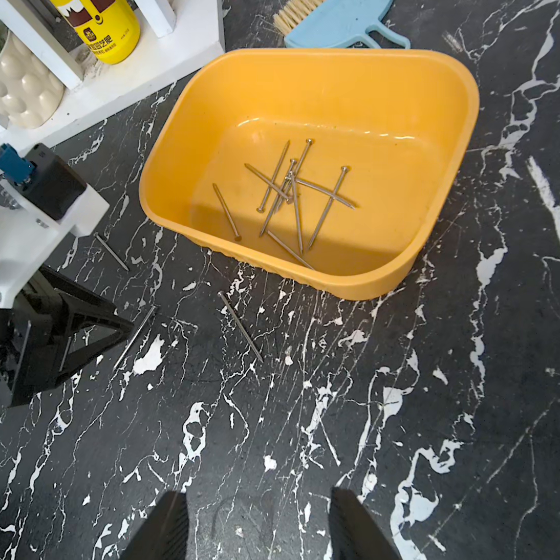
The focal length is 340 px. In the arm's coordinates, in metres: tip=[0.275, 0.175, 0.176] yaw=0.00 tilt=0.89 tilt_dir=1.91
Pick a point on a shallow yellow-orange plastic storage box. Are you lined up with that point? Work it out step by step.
Shallow yellow-orange plastic storage box: at (447, 175)
Where the gripper would land if lowered vertically: (351, 474)
Error right in the picture ≈ 0.080 m
Error up in the picture ≈ 0.155 m
Picture right, in the arm's axes = (cos(yaw), sin(yaw)) = (cos(0.00), sin(0.00)) = (1.000, 0.000)
Picture up, in the arm's axes = (-sin(yaw), cos(yaw)) = (0.000, 1.000)
Move = error right × picture right + error up × picture up = 0.080 × (1.000, 0.000) + 0.155 × (0.000, 1.000) = (0.080, 0.155) m
New position = tip + move = (0.275, 0.175) + (0.080, 0.155) = (0.355, 0.330) m
Length of the move = √(0.080² + 0.155²) = 0.174 m
Lined up (within 0.02 m)? 0.174 ≥ 0.02, so no
